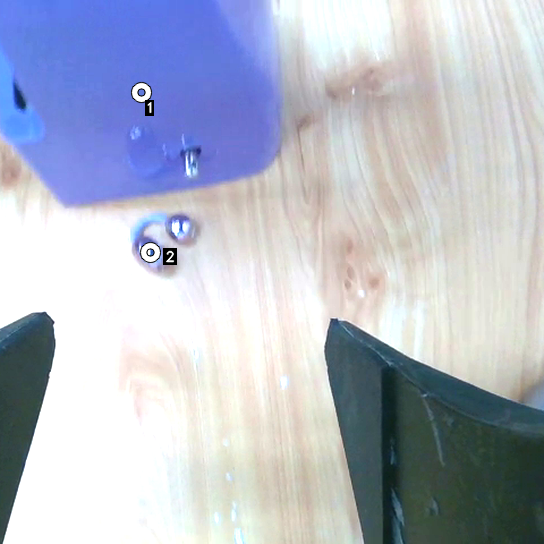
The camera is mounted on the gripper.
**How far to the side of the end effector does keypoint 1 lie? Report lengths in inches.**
Left by 0.6 in

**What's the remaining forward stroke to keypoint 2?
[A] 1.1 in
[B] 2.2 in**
[B]

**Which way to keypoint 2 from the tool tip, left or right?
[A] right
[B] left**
[B]

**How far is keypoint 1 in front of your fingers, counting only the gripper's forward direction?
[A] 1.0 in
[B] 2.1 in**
[B]

